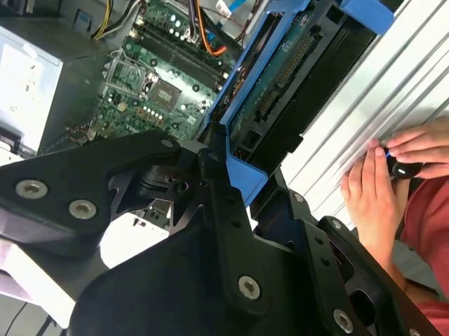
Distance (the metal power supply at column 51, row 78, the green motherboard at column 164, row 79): 17.0 cm
